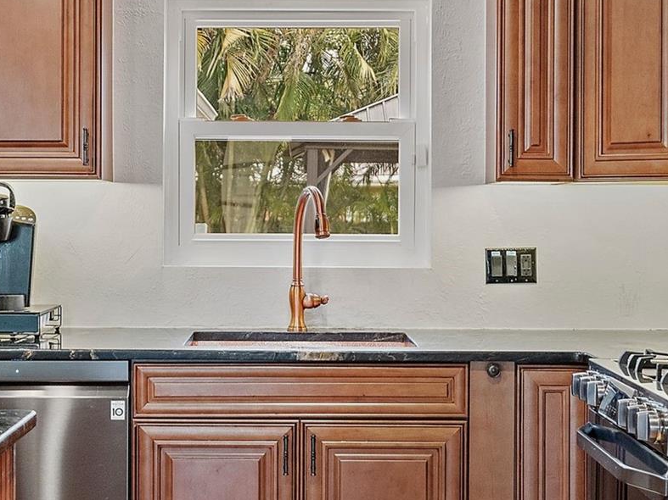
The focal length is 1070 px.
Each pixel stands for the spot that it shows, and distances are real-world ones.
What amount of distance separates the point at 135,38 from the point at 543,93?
1.29 meters

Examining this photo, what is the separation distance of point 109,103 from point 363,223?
3.00 feet

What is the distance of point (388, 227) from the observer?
3.52 meters

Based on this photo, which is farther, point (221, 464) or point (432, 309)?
point (432, 309)

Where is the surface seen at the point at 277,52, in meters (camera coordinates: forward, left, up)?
(3.50, 0.19, 0.65)

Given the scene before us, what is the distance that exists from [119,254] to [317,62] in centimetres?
90

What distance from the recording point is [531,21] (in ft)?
10.2

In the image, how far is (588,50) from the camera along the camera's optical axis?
3074mm

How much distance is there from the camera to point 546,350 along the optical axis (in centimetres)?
289

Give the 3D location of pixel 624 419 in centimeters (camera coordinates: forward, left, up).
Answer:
(239, -64, -37)

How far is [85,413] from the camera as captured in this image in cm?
280

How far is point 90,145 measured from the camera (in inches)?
121

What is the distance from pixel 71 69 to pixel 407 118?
1.10 m

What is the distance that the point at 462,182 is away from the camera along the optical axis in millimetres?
3446

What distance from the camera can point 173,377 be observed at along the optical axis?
9.31ft

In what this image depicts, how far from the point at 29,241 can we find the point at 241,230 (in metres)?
0.72

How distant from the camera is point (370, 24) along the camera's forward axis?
349cm

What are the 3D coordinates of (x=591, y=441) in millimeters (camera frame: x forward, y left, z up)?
(2633, -625, -468)

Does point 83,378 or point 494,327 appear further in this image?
point 494,327

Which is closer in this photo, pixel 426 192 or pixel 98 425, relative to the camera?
pixel 98 425

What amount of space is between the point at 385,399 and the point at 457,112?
1.05 m
